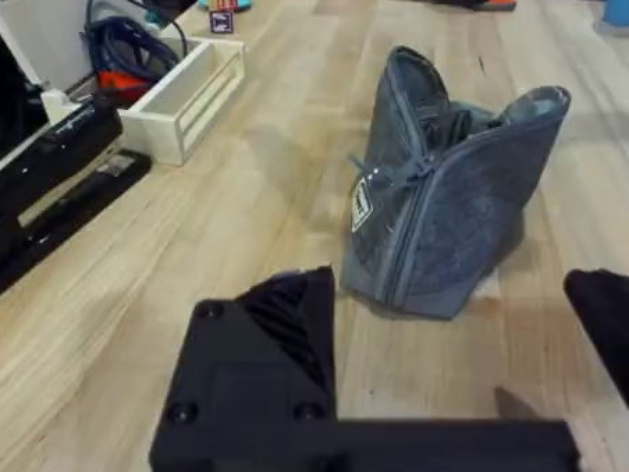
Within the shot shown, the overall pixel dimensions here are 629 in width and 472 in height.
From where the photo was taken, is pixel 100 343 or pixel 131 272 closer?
pixel 100 343

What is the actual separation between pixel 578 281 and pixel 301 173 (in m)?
0.278

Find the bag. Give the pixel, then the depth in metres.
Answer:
(451,197), 0.280 metres

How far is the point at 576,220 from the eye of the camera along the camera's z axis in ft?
1.264

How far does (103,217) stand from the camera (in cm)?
38.0

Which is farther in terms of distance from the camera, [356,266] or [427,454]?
[356,266]

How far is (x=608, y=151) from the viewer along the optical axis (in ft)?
1.529

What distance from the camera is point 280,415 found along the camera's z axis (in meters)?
0.087

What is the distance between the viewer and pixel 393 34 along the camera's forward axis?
69.6 cm

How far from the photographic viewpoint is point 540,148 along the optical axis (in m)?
0.333

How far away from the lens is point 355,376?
276 millimetres

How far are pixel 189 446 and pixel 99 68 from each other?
0.459m

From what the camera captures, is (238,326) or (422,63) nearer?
(238,326)

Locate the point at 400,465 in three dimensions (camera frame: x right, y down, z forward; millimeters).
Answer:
(12, 33, 72)

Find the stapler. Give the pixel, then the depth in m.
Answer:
[20, 197], 0.329 m

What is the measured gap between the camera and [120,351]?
289 millimetres

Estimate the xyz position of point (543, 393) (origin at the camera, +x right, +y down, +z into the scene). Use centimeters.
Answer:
(12.4, 8.5, 26.8)

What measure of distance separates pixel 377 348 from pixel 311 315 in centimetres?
18.0

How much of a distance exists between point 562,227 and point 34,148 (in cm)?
37.9
